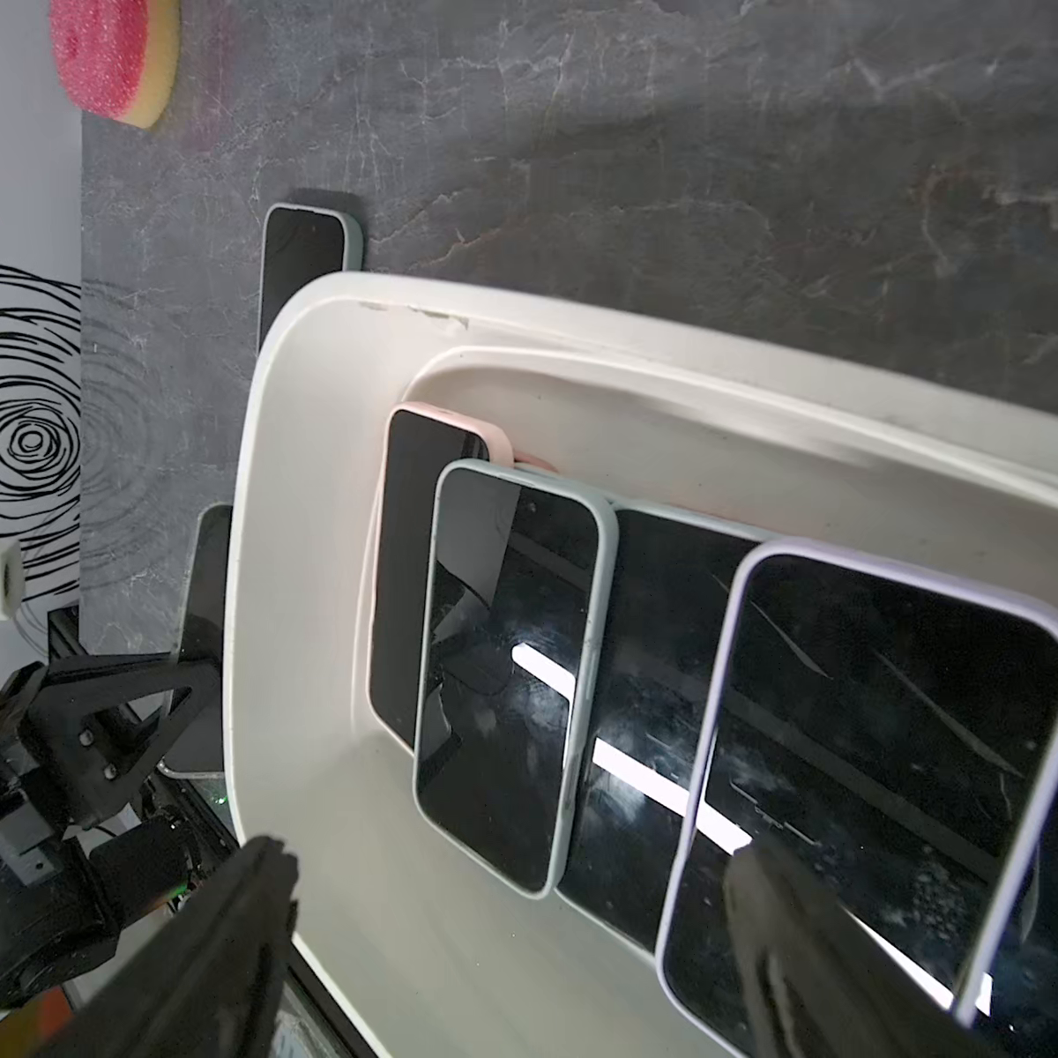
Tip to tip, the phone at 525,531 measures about 14.8 centimetres.
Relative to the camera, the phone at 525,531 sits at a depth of 20.4 centimetres.
